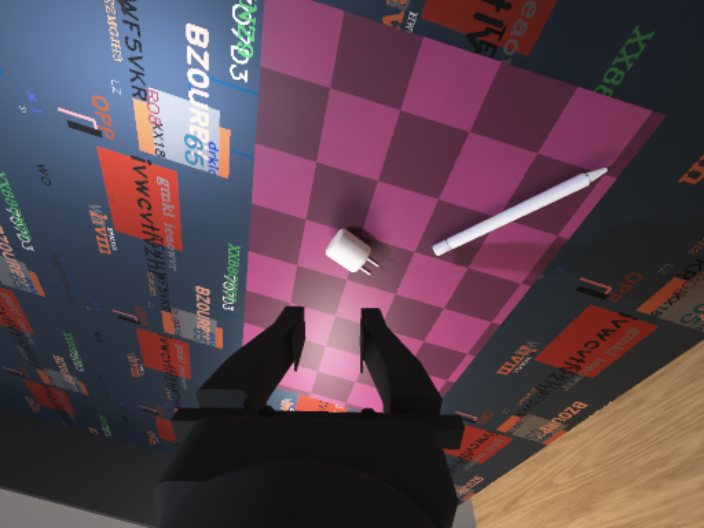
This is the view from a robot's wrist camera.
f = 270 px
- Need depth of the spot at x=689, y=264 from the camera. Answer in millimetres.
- Around 246 millimetres
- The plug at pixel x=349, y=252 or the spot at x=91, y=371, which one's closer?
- The plug at pixel x=349, y=252
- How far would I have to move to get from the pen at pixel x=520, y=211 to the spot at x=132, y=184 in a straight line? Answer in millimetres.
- Around 365 millimetres
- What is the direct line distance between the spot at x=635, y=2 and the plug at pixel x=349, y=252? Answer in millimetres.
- Around 244 millimetres
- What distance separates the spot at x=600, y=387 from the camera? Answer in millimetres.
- Around 340 millimetres
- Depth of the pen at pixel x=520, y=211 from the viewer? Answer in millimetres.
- Around 228 millimetres
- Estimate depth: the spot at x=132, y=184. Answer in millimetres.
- Around 276 millimetres
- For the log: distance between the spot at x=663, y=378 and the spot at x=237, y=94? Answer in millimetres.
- Around 675 millimetres
